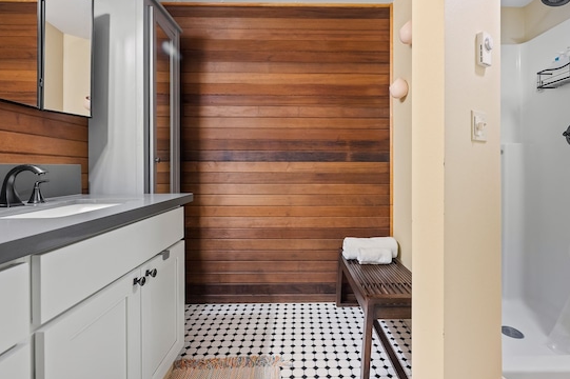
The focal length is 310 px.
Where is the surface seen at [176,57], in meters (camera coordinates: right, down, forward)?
(-0.74, -0.92, 2.16)

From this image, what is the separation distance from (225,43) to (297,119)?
798 mm

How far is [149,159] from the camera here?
6.03 ft

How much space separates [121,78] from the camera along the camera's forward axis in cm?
178

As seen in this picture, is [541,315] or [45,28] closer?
[45,28]

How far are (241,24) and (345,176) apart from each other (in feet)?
4.64

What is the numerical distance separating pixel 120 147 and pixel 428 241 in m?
1.67

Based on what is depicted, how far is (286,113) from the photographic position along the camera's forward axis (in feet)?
7.82

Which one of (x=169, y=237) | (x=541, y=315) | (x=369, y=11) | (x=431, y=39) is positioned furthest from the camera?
(x=369, y=11)

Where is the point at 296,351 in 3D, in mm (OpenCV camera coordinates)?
(72, 926, 1819)

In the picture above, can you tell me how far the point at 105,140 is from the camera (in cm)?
182

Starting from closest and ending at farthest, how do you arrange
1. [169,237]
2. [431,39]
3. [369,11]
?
1. [431,39]
2. [169,237]
3. [369,11]

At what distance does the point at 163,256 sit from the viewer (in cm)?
140

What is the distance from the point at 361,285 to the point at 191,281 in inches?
56.9

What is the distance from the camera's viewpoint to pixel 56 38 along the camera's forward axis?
1.53 metres

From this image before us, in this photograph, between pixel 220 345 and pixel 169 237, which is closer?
pixel 169 237

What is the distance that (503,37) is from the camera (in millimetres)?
2156

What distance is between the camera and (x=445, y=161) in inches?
40.2

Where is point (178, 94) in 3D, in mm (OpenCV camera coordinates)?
(-744, -675, 2214)

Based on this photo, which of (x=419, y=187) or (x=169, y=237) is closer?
(x=419, y=187)

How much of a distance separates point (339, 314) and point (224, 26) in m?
2.32

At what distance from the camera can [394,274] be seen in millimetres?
1788

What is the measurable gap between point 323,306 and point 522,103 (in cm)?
206
